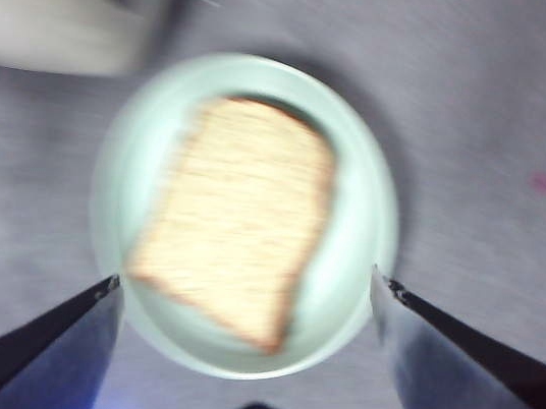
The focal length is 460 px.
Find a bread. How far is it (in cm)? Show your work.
Pixel: (226, 243)
Edge pixels: (200, 308), (292, 117)
Apparent span = √((292 − 200)² + (308 − 117)²) = 212 px
Physical span ≈ 13.5 cm
Depth = focal length × physical span ÷ apparent span = 460 × 13.5 ÷ 212 = 29.3 cm
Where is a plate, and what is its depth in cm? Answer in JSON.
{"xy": [117, 216], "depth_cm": 33.0}
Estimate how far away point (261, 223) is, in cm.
28.5
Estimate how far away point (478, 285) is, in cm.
25.5
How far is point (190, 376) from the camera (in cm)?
32.3
